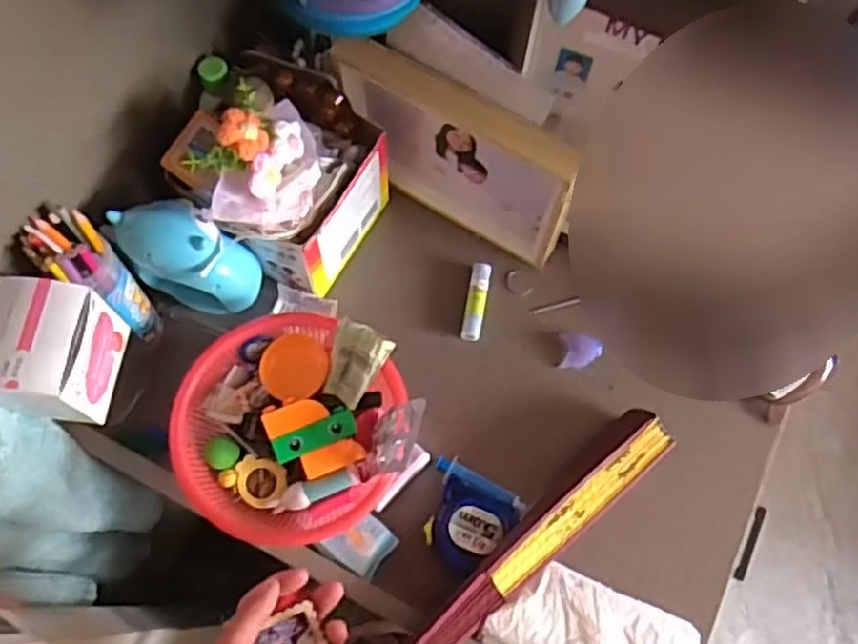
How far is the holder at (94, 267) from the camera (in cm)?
58.3
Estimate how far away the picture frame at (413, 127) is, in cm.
63.8
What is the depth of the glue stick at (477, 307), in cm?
67.2
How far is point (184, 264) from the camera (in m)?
0.582
